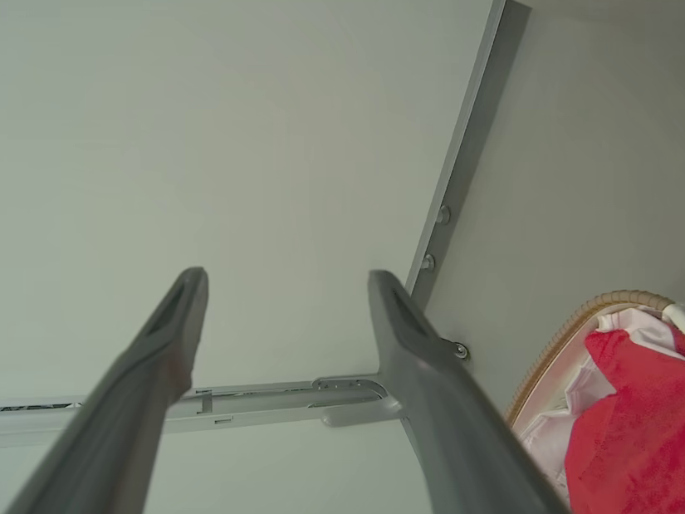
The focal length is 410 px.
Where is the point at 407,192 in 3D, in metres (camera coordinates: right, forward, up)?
(0.109, 0.727, 0.111)

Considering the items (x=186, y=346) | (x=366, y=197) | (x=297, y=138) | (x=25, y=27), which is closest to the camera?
(x=186, y=346)

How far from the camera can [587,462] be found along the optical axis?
1.414 ft

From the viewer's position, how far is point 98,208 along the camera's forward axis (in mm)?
575

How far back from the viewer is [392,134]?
0.660 m

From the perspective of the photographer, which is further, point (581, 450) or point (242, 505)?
point (242, 505)

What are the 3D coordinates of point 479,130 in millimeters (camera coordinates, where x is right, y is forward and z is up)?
(229, 732, 214)

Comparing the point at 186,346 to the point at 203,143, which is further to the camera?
the point at 203,143

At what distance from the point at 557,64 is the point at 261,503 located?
792 millimetres

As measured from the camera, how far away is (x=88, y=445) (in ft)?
0.190

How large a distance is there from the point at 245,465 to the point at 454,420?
747mm

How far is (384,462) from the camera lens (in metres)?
0.777

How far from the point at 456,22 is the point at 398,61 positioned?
0.302ft

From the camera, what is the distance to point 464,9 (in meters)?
0.586

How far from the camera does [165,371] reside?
7.7 cm

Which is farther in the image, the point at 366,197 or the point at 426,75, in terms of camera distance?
the point at 366,197

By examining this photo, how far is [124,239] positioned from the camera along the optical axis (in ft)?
2.020

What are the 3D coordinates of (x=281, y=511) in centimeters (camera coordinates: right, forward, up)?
(-9.8, 66.4, -41.7)

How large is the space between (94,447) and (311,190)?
0.631 metres

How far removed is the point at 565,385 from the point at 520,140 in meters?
0.372

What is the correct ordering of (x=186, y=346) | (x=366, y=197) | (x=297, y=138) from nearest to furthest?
(x=186, y=346) → (x=297, y=138) → (x=366, y=197)

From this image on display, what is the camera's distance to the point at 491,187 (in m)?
0.726

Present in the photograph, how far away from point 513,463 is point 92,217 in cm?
66.4
